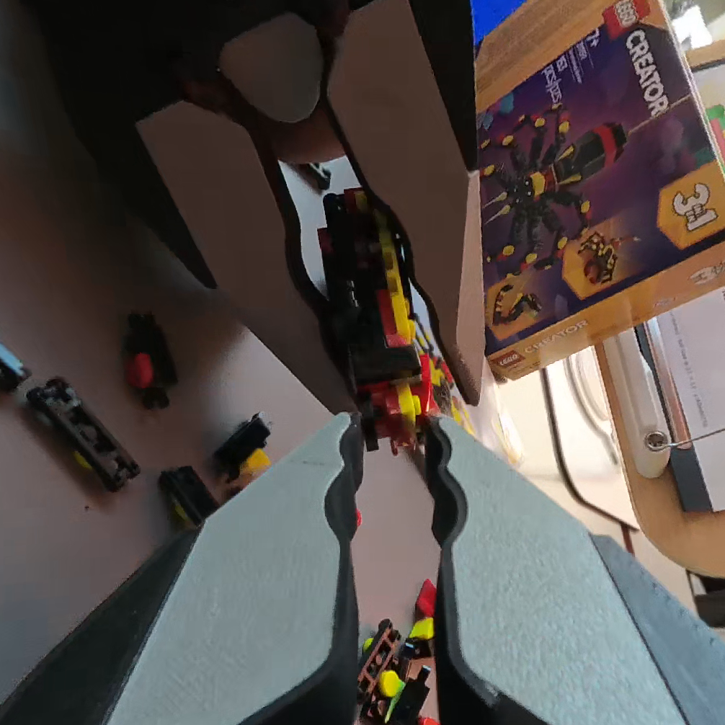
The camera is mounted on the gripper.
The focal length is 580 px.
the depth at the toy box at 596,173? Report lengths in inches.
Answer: 12.3 inches
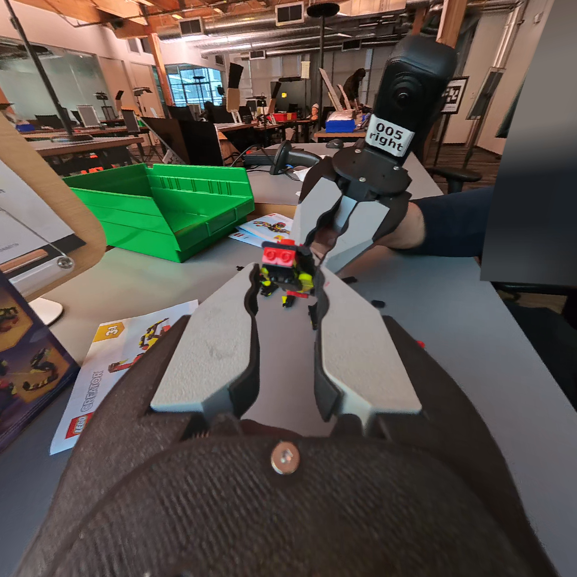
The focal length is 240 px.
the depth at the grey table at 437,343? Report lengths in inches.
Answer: 9.0 inches
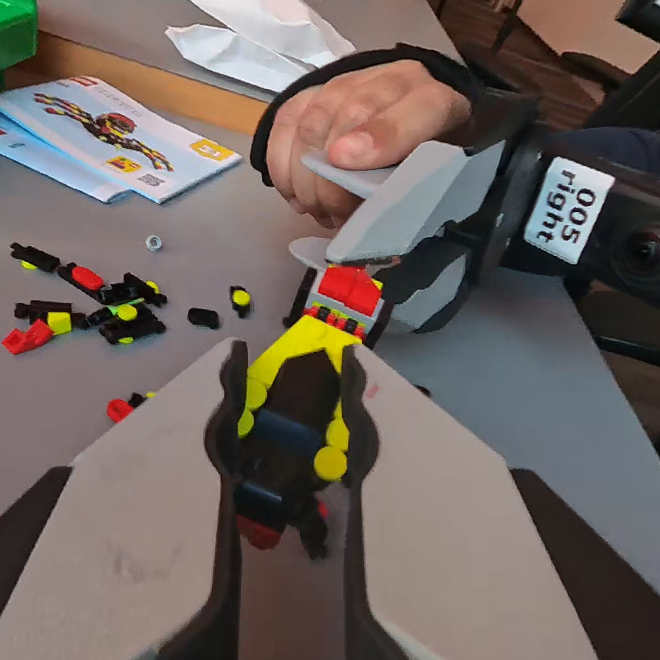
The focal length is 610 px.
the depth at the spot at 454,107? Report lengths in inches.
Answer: 9.8 inches
